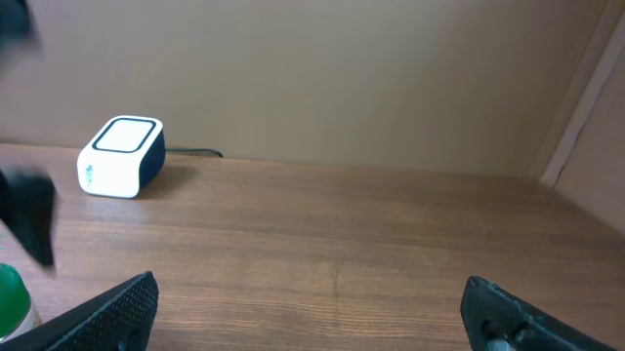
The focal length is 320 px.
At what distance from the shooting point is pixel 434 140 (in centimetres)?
63.3

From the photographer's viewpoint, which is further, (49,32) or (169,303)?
(49,32)

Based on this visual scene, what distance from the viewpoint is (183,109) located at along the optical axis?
1.917 feet

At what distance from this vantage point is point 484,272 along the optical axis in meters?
0.395

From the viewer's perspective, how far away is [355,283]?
1.167ft

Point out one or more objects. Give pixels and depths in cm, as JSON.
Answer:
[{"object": "small white box", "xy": [120, 155], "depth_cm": 44.9}]

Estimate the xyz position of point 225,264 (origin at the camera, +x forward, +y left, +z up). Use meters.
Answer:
(0.361, 0.096, -0.103)

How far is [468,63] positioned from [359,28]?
210mm

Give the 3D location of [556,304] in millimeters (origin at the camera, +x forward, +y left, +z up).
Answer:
(357, -281, -149)

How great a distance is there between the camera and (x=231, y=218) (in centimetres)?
44.4

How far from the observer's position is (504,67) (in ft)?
1.888

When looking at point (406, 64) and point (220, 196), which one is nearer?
point (220, 196)

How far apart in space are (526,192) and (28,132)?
0.966 m

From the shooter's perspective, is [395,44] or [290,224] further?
[395,44]

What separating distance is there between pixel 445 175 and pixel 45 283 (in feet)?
2.143

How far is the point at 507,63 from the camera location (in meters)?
0.572

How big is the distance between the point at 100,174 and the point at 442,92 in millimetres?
586

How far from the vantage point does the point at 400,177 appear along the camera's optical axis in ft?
2.045
